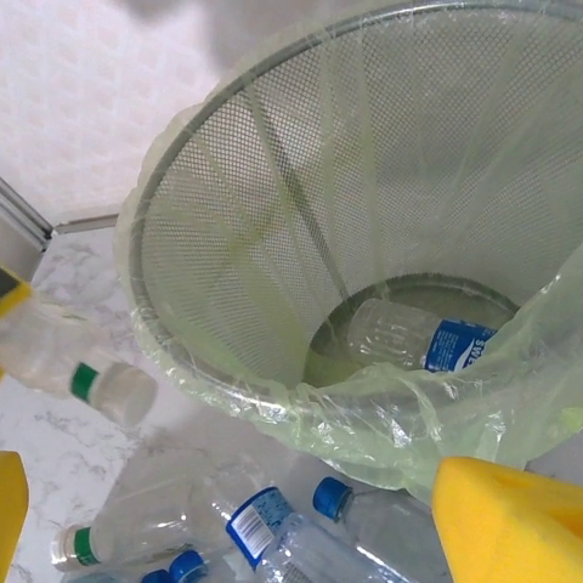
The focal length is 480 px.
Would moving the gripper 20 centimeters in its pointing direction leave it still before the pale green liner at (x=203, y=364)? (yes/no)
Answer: no
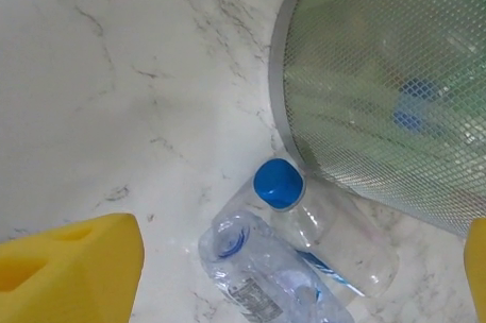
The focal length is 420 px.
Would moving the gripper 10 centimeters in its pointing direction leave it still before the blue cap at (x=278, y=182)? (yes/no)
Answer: yes
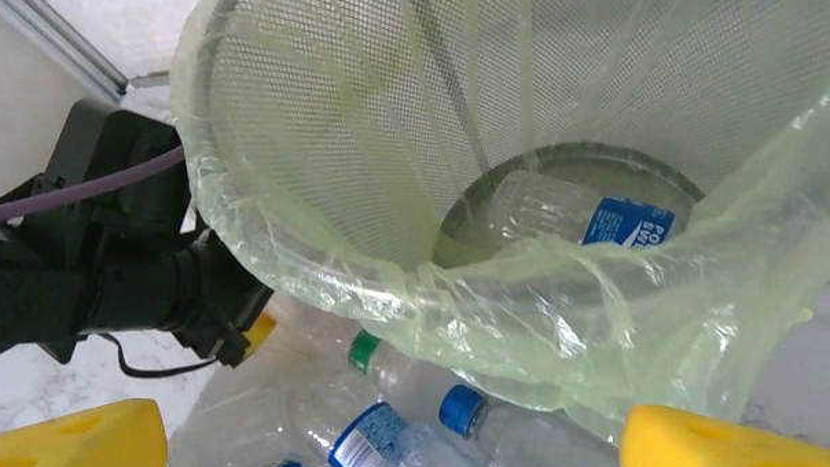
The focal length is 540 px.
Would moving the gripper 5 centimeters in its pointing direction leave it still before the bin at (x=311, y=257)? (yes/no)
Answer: yes
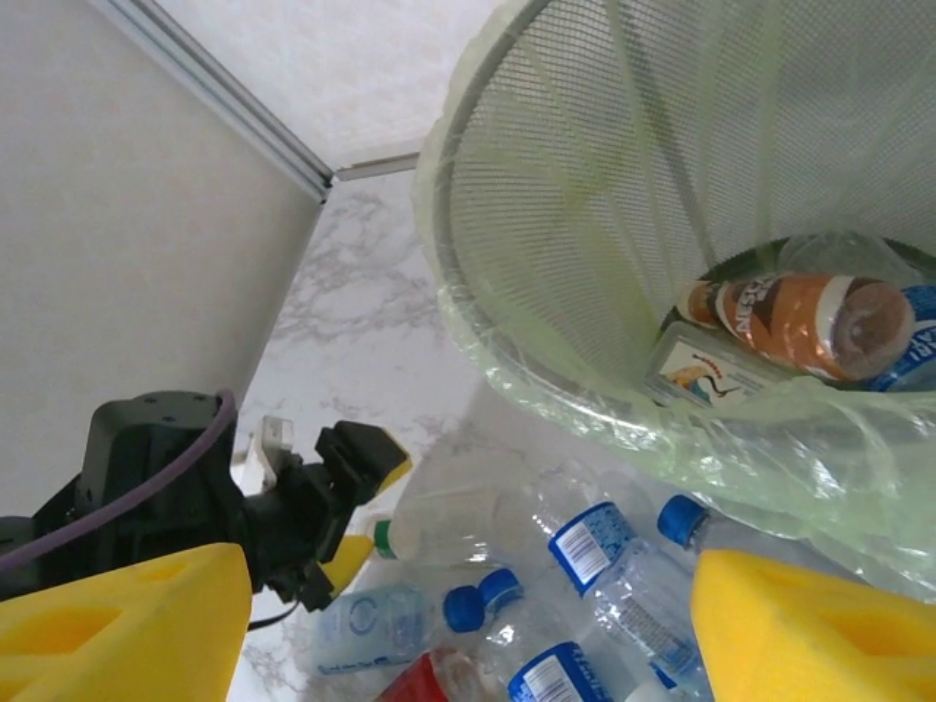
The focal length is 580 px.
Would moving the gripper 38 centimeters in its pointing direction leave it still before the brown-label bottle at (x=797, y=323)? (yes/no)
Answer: no
